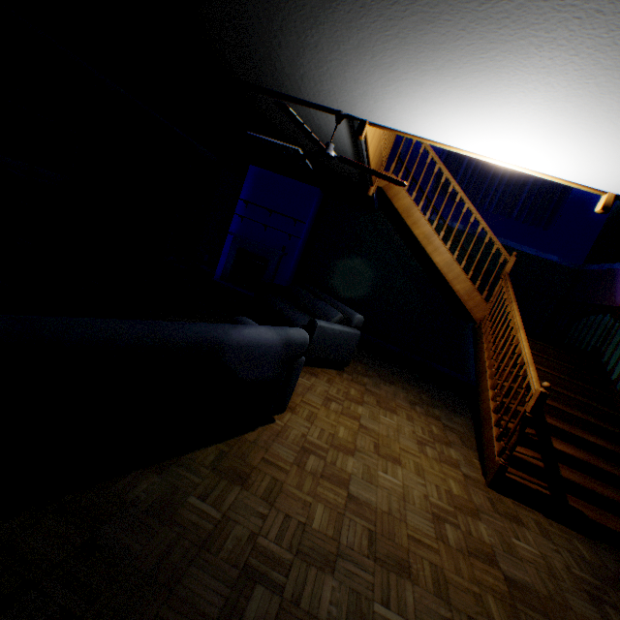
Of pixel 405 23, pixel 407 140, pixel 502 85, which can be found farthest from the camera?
pixel 407 140

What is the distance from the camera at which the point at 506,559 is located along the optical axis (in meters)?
2.48

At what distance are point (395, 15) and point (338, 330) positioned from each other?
3.70 meters

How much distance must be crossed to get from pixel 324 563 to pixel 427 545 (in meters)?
0.93

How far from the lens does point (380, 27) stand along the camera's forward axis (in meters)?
2.03

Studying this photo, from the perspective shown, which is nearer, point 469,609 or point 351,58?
point 469,609

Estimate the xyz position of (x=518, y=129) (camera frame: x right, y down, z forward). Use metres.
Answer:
(1.69, -1.47, 2.52)

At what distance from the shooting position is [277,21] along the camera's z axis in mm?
2346

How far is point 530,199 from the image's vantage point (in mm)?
7059

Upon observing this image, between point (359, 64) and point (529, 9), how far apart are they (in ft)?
4.07

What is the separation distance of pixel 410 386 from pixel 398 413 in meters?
1.58

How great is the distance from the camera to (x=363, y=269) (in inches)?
329

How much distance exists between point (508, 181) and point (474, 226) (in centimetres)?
117

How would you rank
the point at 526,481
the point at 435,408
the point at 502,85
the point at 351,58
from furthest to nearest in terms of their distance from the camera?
the point at 435,408 → the point at 526,481 → the point at 351,58 → the point at 502,85

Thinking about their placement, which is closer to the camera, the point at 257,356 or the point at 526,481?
the point at 257,356

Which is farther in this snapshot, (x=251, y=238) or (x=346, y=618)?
(x=251, y=238)

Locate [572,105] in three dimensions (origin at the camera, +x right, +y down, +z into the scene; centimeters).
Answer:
(174, -136, 206)

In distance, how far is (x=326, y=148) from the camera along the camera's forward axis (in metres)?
3.40

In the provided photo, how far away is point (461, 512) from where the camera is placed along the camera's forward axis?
9.31 ft

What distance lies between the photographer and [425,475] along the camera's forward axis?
10.5 feet

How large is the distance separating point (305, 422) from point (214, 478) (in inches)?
50.9

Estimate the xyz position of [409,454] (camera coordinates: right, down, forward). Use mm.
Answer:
(1115, 1626, 3480)

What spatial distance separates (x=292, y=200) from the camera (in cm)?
802
